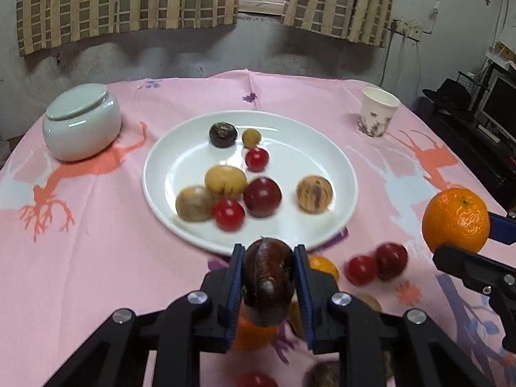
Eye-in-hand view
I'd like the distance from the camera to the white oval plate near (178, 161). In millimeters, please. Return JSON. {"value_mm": 312}
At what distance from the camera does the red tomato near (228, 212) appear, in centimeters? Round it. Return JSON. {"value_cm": 24}
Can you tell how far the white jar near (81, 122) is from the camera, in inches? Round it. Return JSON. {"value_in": 11}
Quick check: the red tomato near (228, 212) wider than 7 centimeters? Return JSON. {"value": false}
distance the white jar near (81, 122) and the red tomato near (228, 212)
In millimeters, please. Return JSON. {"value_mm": 249}
